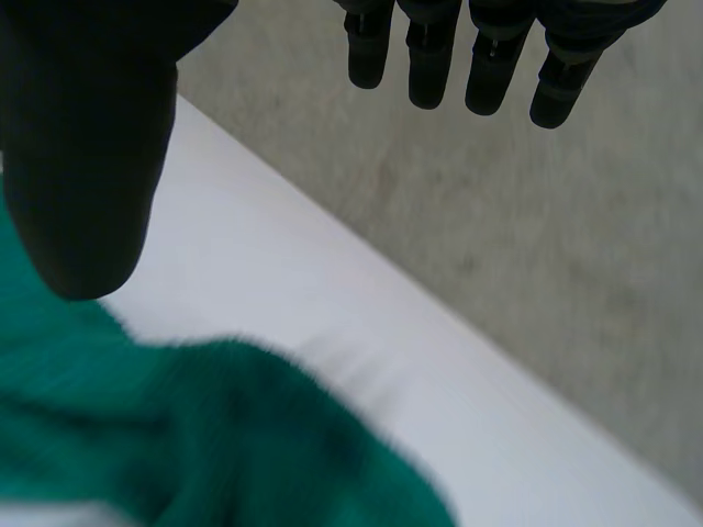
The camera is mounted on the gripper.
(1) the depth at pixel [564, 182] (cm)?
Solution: 57 cm
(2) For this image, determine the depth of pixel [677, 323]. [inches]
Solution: 21 in
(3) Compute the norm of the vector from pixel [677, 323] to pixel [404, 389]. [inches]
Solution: 15 in
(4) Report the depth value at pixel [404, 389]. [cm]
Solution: 42 cm
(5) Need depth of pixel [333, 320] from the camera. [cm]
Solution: 45 cm
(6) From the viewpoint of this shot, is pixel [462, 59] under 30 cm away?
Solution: no
